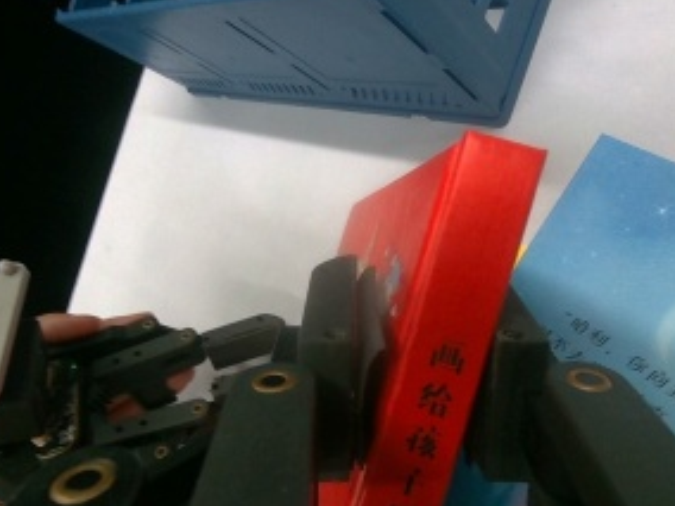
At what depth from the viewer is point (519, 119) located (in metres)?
0.20

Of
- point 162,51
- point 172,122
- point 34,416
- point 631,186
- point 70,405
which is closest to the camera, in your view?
point 631,186

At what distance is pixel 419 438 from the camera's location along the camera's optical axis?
0.255 ft

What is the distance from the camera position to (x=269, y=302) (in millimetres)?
278

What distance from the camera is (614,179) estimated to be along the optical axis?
141mm

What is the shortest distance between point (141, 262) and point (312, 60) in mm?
224

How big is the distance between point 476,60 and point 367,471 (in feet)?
0.49

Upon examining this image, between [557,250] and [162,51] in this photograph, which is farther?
[162,51]

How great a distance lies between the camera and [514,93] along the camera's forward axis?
0.668ft

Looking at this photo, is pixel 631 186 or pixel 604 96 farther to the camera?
pixel 604 96

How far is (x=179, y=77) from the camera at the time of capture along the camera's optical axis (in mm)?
337

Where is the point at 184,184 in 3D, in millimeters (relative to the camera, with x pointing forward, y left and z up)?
(358, 104, 47)

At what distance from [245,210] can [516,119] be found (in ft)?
0.54

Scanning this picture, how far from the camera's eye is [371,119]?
0.837 ft

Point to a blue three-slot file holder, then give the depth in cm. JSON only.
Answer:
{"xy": [329, 36], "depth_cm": 18.3}

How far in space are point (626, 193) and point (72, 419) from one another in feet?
0.72

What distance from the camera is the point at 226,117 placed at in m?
0.34

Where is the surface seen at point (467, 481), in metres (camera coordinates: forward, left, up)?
(0.153, -0.039, -0.069)
